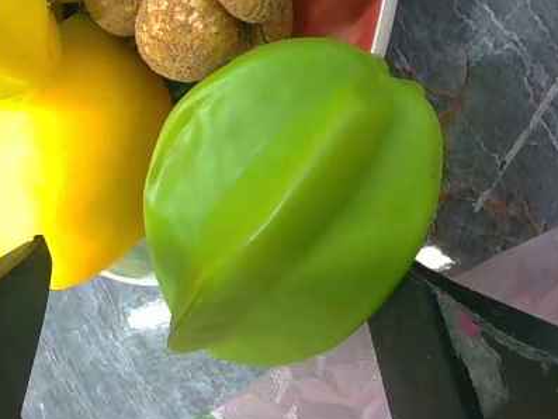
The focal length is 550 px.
> depth check: the green fruit at (290, 200) beyond the point at (323, 346)?
A. Yes B. No
B.
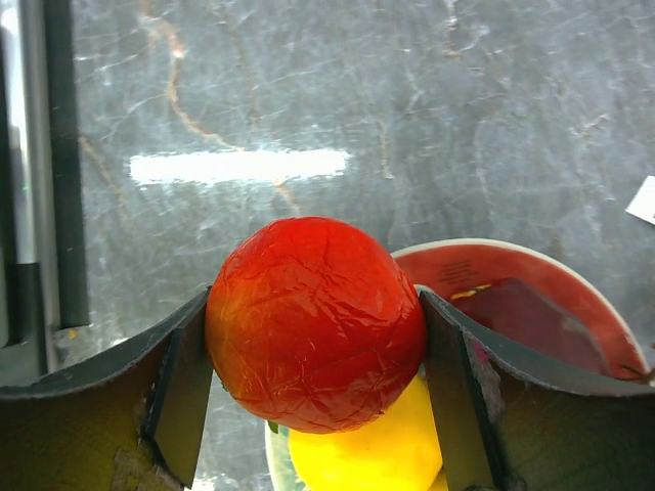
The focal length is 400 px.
> depth check: the yellow pear at (374, 454) beyond the red plate at (532, 274)?
A. No B. Yes
A.
